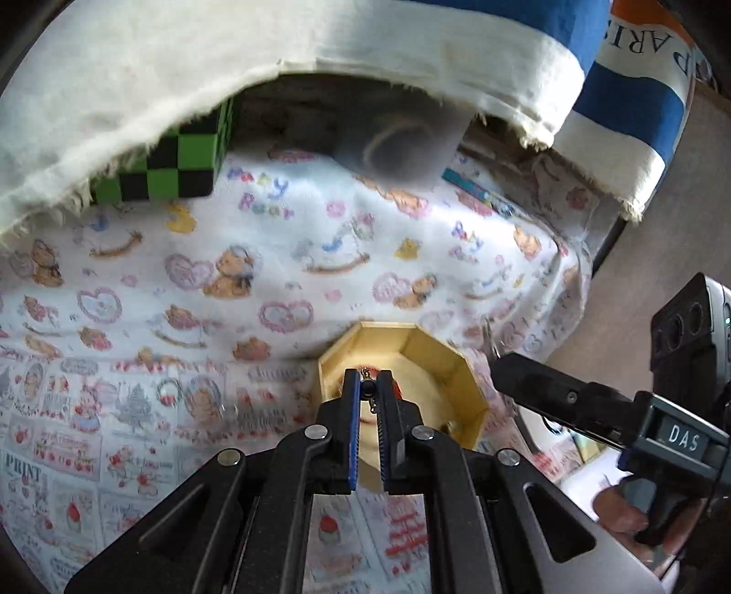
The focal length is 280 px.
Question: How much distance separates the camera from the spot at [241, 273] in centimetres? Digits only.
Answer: 14.9

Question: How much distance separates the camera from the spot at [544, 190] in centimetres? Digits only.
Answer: 29.7

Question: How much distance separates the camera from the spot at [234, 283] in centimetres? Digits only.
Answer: 15.1

